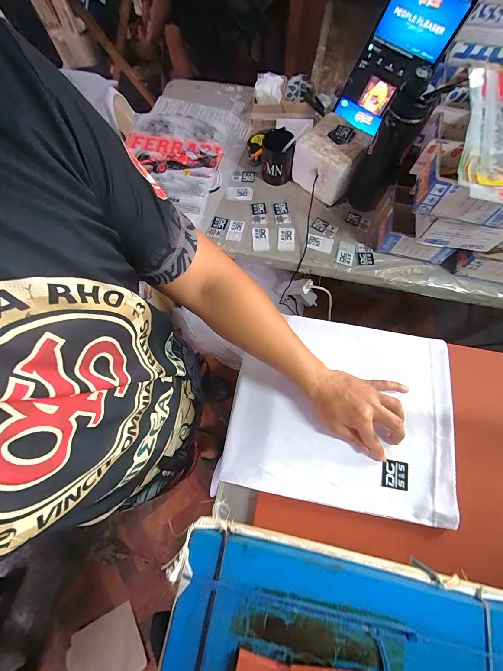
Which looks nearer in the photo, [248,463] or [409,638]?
[409,638]

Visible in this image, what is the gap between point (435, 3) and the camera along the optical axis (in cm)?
52.4

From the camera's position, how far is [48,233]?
167 mm

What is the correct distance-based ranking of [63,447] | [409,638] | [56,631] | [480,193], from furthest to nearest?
[56,631] → [480,193] → [409,638] → [63,447]

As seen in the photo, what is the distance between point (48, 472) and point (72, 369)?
76 mm

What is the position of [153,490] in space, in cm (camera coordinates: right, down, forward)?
(-17.2, 27.1, 47.8)

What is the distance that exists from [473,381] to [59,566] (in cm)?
158.6

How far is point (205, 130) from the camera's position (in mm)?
801

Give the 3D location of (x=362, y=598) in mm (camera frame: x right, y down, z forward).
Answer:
(109, 257, 266)

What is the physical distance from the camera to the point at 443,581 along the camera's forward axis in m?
0.280

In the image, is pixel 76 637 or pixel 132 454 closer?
pixel 132 454

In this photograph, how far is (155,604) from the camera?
1.041m

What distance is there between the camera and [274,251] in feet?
2.241

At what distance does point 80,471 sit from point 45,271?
167mm

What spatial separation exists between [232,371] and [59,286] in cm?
113.0

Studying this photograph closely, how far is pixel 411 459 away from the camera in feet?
1.348

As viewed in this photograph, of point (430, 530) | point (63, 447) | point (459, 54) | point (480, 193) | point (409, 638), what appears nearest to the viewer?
point (63, 447)

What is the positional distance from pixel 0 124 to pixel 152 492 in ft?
1.676

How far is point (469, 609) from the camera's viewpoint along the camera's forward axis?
263 mm

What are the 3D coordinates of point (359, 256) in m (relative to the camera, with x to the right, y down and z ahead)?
(0.269, -0.197, 0.675)

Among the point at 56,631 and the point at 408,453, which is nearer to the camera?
the point at 408,453

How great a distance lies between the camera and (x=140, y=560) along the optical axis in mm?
1082

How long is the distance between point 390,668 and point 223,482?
25.3 centimetres
